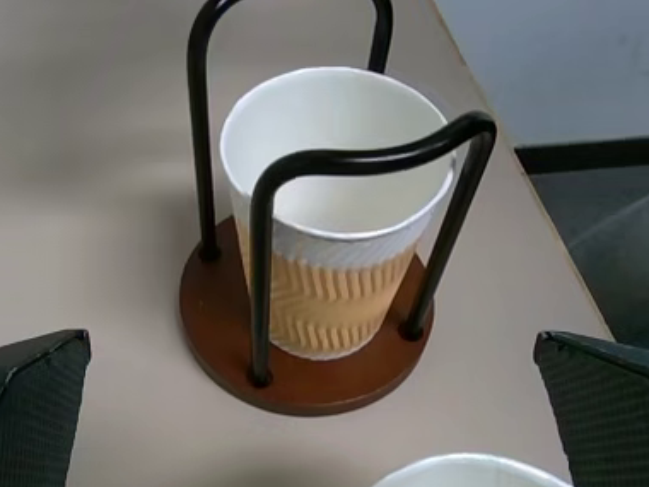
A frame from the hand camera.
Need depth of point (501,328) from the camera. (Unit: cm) Roughly 28.7 cm.
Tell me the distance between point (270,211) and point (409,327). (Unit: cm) Around 10.3 cm.
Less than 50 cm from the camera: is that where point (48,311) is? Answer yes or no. yes
